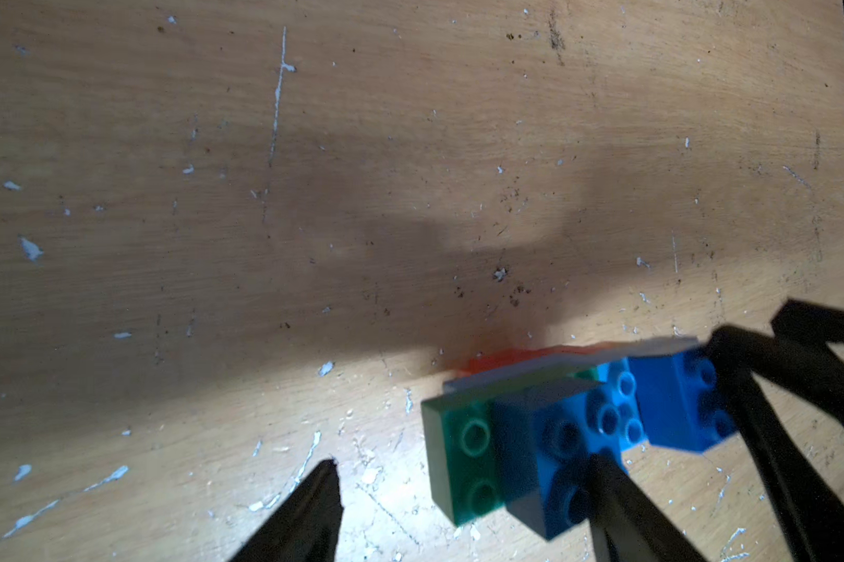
Determine whether the long green brick near (474,486) or the blue building block near (686,419) is closer to the gripper's fingertip. The long green brick.
